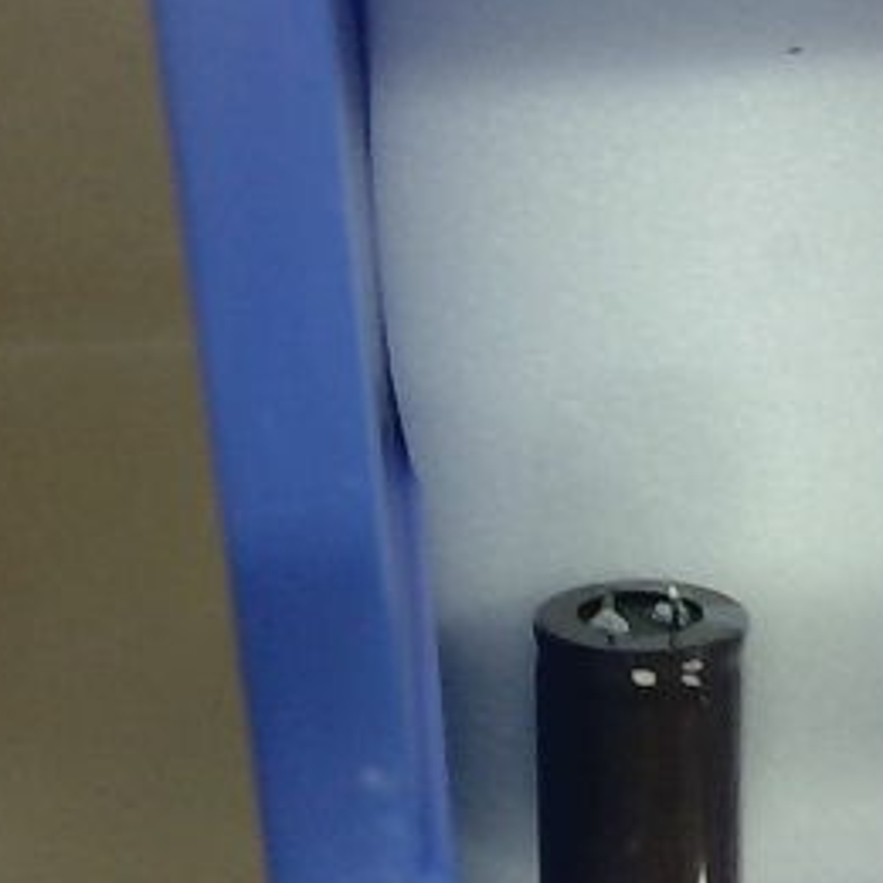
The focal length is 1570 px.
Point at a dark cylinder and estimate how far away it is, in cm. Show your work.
Pixel: (643, 779)
Opposite edges: (538, 787), (738, 787)
Apparent size = 738 - 538 = 200 px
Real size ~ 2.9 cm
Depth = focal length * real size / apparent size = 1570 * 2.9 / 200 = 22.8 cm
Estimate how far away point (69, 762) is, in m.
0.258
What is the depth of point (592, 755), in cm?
22.0
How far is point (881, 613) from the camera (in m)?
0.249
